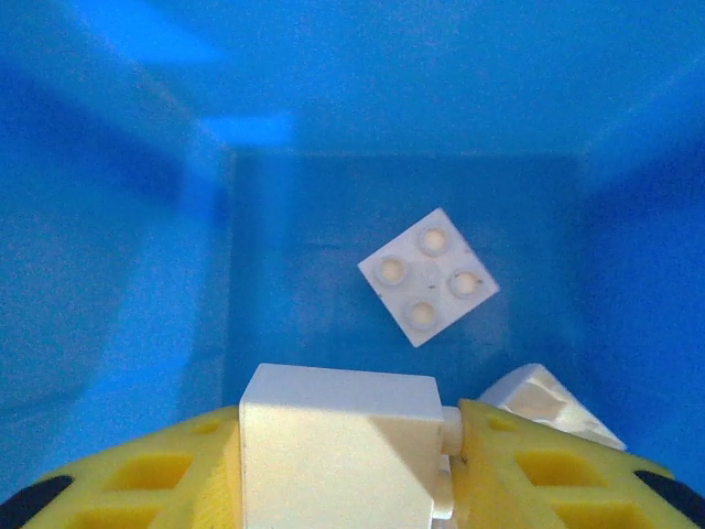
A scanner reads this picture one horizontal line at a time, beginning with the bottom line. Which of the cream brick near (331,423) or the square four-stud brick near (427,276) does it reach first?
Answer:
the cream brick
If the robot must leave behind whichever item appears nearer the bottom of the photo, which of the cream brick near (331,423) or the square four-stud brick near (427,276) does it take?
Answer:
the square four-stud brick
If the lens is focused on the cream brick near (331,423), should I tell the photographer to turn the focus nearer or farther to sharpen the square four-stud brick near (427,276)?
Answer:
farther
